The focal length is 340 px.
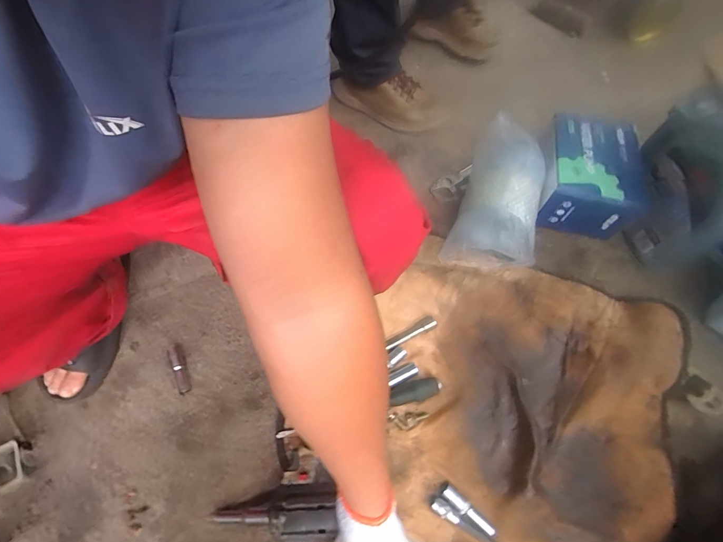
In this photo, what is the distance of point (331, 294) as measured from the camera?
0.709 feet

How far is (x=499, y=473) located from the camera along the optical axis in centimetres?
49.8

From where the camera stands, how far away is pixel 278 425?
539 mm

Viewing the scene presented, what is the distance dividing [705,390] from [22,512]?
1016 mm

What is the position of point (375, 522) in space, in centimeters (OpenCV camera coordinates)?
(1.3, 23.4, 32.0)

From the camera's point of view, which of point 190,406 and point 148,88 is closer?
point 148,88

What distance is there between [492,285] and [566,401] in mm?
213

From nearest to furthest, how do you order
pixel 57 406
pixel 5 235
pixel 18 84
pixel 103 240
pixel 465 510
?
pixel 18 84 → pixel 5 235 → pixel 103 240 → pixel 465 510 → pixel 57 406

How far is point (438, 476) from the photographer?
49.7cm

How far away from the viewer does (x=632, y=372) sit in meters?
0.515

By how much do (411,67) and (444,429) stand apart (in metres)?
0.913

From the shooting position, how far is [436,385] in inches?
21.12

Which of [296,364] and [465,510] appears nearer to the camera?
[296,364]

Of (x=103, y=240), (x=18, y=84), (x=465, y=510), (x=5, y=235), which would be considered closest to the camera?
(x=18, y=84)

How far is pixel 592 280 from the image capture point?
2.083ft

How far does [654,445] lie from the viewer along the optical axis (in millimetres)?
502

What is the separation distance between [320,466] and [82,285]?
422mm

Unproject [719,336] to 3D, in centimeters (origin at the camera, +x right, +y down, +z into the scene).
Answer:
(59.2, 10.8, 57.2)

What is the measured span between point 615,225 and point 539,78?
0.603 meters

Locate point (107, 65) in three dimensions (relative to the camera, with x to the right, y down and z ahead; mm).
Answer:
(-137, -111, 183)

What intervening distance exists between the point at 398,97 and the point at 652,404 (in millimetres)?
736

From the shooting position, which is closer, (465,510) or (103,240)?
(103,240)

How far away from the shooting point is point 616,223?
627 mm
